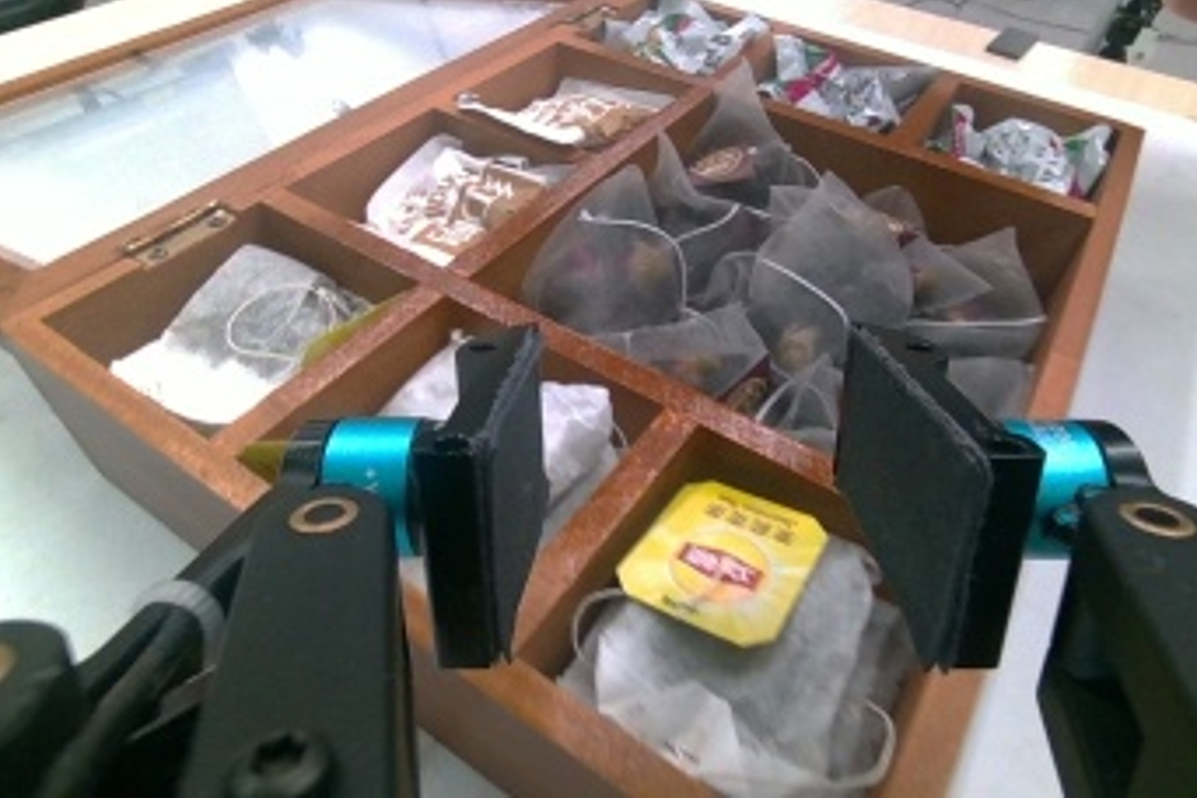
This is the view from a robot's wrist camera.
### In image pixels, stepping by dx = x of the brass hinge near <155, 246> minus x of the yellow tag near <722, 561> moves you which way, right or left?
left

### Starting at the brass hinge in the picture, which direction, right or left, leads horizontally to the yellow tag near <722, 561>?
right

